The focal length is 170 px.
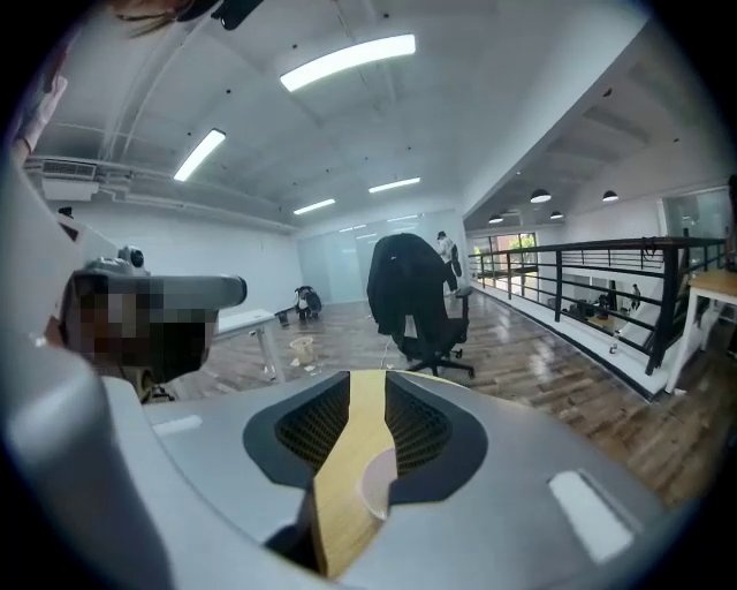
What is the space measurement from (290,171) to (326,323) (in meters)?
3.358

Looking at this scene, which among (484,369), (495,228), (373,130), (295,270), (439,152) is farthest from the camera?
(295,270)

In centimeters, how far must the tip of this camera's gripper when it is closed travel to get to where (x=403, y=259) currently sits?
87.4

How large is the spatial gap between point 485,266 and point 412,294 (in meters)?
3.311

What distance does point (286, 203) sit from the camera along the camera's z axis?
4468 millimetres

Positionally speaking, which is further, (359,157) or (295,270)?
(295,270)

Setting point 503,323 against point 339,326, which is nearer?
point 503,323

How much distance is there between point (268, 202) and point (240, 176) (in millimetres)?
1285

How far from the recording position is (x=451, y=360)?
4.686ft

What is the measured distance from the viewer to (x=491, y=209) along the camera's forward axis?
366.7cm

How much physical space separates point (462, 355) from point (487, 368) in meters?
0.286

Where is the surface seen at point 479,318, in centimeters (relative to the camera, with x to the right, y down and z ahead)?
(157.5, 38.1, 225.0)

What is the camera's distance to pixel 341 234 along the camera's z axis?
4.515m

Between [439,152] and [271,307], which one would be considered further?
[271,307]

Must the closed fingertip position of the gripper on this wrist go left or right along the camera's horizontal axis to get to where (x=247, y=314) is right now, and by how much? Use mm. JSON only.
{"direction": "left", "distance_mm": 1073}

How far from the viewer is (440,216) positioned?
12.192ft

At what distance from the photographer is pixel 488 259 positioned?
325.0cm

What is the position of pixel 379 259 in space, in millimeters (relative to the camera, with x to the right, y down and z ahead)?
(55, -190, 1008)

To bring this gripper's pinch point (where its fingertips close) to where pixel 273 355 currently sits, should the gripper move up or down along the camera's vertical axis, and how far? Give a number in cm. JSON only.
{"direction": "down", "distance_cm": 44.0}

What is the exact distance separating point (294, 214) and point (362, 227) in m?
2.173

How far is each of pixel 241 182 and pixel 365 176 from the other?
9.672 ft

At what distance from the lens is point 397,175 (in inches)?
150.13

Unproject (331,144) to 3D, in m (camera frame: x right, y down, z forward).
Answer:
(-0.727, -2.749, 2.629)

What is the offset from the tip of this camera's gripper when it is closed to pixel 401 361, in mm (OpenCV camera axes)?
(309, 615, 1496)

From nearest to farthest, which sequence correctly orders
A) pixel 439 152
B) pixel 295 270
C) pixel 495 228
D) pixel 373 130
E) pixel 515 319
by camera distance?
pixel 515 319
pixel 373 130
pixel 439 152
pixel 495 228
pixel 295 270

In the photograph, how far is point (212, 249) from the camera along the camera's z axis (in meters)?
3.016

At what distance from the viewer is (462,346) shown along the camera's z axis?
5.501ft
